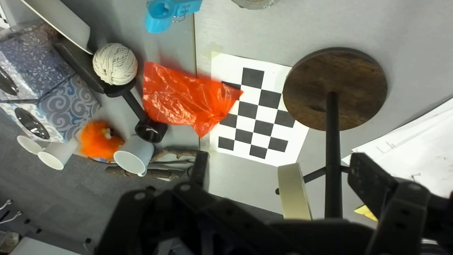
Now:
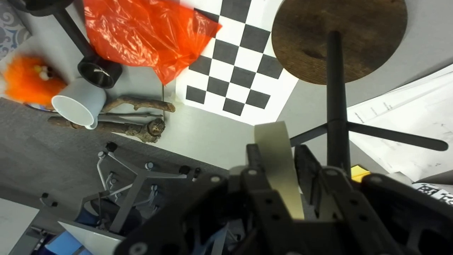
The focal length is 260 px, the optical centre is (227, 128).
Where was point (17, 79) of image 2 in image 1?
[89, 140]
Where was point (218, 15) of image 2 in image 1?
[240, 85]
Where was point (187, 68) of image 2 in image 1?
[218, 123]
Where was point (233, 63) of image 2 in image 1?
[254, 118]
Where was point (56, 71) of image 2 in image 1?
[116, 131]
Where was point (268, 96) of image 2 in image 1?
[286, 141]
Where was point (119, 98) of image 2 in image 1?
[164, 149]
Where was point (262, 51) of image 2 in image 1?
[276, 108]
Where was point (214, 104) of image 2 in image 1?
[242, 150]
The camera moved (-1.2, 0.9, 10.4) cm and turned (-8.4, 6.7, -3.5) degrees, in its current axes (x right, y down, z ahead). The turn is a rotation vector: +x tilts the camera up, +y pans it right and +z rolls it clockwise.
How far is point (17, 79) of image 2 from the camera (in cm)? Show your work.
In image 1: (89, 140)
Lens distortion: small
Corrected for the turn = (89, 140) rotated by (8.4, -6.7, 3.5) degrees = (47, 91)
Disparity in x = 47 − 17 = 30 px
Pixels from centre = 47 − 227 = -180 px
Depth = (focal length × move right − pixels from centre × move ahead) ÷ disparity = (260 × (-1.2) − (-180) × 10.4) ÷ 30 = (-312 − (-1872)) ÷ 30 = 1560 ÷ 30 = 52.0 cm
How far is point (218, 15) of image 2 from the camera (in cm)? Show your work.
In image 1: (240, 85)
Lens distortion: small
Corrected for the turn = (240, 85) rotated by (8.4, -6.7, 3.5) degrees = (213, 44)
Disparity in y = 44 − 15 = 29 px
Pixels from centre = 44 − 128 = -84 px
Depth = (focal length × move down − pixels from centre × move ahead) ÷ disparity = (260 × 0.9 − (-84) × 10.4) ÷ 29 = (234 − (-873.6)) ÷ 29 = 1107.6 ÷ 29 = 38.2 cm
